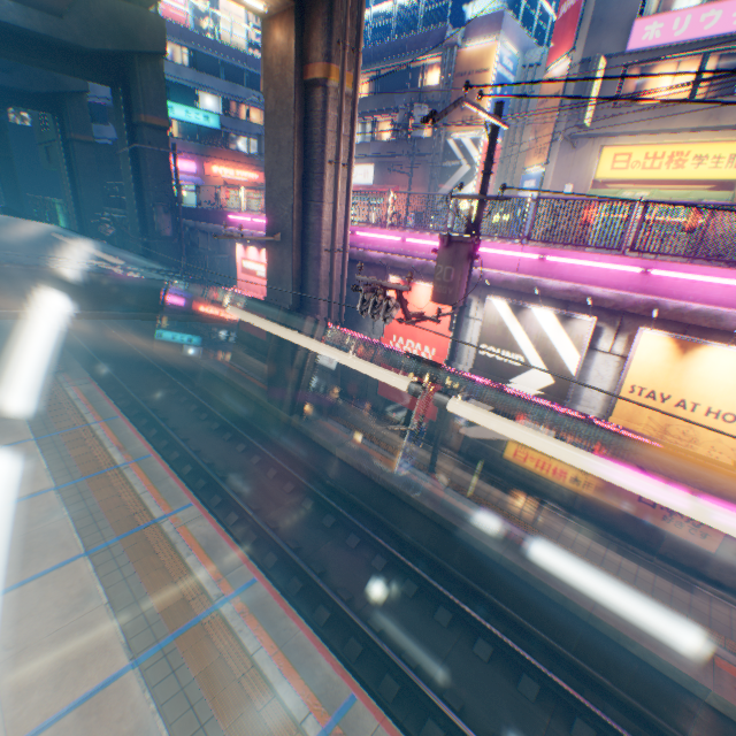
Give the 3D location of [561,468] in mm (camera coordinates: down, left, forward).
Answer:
(2850, -5488, 10422)

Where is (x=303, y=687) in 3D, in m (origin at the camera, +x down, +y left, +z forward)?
(5.36, 1.09, 6.18)

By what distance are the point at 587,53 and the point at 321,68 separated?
14.0 meters

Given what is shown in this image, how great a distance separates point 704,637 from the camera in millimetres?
7578

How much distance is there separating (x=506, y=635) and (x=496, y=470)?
451cm

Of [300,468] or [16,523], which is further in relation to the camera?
[300,468]

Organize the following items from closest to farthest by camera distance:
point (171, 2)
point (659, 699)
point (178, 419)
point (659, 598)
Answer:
point (659, 699) → point (659, 598) → point (178, 419) → point (171, 2)

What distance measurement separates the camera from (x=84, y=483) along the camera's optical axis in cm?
1004

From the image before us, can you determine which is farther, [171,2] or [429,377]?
[171,2]

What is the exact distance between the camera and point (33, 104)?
2539cm

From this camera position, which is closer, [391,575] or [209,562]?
[209,562]

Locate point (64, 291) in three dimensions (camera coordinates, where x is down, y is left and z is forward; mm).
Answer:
(-526, 2084, 2531)

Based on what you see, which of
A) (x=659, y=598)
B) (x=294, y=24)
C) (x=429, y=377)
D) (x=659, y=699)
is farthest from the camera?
(x=294, y=24)

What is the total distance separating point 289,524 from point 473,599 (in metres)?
5.41

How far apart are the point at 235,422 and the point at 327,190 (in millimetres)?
10016

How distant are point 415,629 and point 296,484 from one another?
18.6 ft

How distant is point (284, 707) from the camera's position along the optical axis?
232 inches

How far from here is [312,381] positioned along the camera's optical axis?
13672 mm

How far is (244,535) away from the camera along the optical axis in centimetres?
1043

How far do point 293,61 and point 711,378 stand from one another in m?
12.8

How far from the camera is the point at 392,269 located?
12805 mm

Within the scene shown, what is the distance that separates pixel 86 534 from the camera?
8562 millimetres

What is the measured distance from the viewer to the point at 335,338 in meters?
2.55
